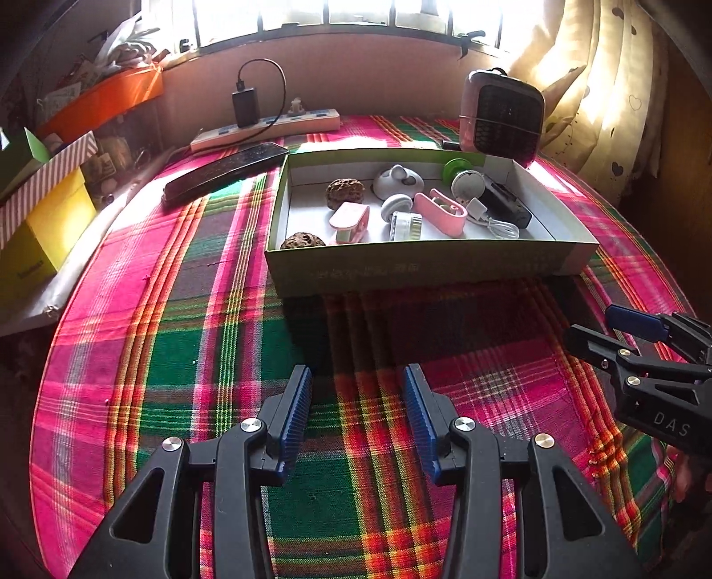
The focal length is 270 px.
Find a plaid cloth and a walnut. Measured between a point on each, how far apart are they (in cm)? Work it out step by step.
Plaid cloth: pixel (176, 336), depth ≈ 14.1 cm
Walnut: pixel (345, 189), depth ≈ 19.1 cm
Gap in the image plane ≈ 14.5 cm
Depth gap = 19.1 − 14.1 = 5.0 cm
Straight-line distance = √(gap in the image plane² + depth gap²) = √(14.5² + 5.0²) = 15.3 cm
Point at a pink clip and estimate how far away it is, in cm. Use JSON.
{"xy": [448, 220], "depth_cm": 18.8}
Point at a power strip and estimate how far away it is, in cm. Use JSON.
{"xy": [315, 121], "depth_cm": 36.5}
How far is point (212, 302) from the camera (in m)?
0.16
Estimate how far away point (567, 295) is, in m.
0.16
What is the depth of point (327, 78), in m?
0.43
